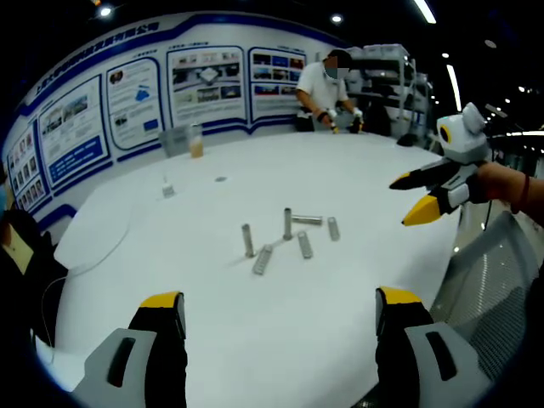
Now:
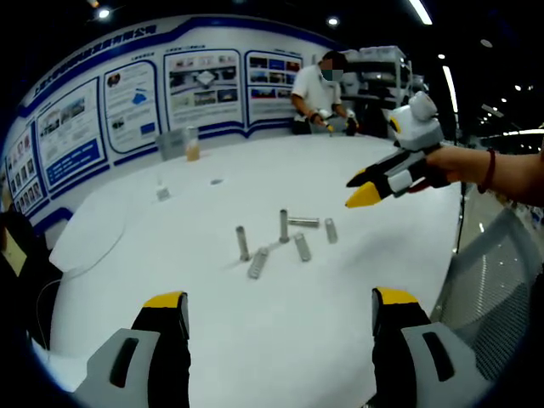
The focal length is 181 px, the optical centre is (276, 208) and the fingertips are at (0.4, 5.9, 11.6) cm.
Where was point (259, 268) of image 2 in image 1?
[264, 264]
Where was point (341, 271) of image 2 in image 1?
[342, 268]
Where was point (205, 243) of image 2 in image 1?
[210, 240]
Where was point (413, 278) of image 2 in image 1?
[413, 275]
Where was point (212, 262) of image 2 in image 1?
[216, 259]
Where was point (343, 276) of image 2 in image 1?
[345, 273]
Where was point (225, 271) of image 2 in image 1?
[229, 268]
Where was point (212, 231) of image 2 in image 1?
[217, 229]
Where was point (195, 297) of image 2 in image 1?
[197, 295]
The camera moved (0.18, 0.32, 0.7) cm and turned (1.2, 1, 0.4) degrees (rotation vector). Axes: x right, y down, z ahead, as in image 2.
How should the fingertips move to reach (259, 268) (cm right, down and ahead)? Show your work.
Same point in image 1: (264, 264)
Lens distortion: small
Without the rotation = (264, 264) rotated by (-1.2, -1, -0.4) degrees = (261, 268)
Parallax in x = 261 - 259 = 2 px, too small to triangulate
Estimated depth ≈ 25.0 cm
Right of the camera ≈ -2.4 cm
Down from the camera ≈ 8.6 cm
Offset = (right, down, depth) - fingertips = (-2.4, 8.6, 25.0) - (0.4, 5.9, 11.6) = (-2.8, 2.7, 13.4) cm
Would the fingertips close on that exact spot? no
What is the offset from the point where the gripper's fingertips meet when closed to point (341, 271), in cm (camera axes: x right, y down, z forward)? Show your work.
Same point in image 1: (342, 268)
Lens distortion: small
Without the rotation = (342, 268) rotated by (-1.2, -1, -0.4) degrees = (339, 271)
Parallax in x = 339 - 341 = -2 px, too small to triangulate
Estimated depth ≈ 23.7 cm
Right of the camera ≈ 9.3 cm
Down from the camera ≈ 9.1 cm
Offset = (right, down, depth) - fingertips = (9.3, 9.1, 23.7) - (0.4, 5.9, 11.6) = (8.9, 3.2, 12.1) cm
Would the fingertips close on that exact spot? no
